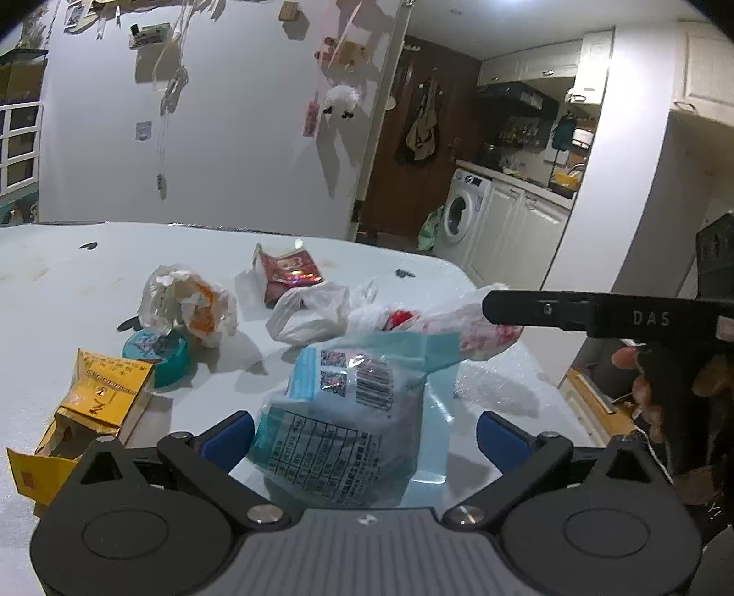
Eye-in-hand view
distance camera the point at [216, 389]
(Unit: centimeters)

20.9 centimeters

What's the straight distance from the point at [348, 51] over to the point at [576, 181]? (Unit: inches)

52.3 inches

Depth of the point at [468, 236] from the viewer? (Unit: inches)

98.2 inches

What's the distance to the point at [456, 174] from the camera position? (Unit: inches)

105.2 inches

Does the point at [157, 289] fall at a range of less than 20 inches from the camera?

yes

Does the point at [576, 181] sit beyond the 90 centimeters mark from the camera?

yes

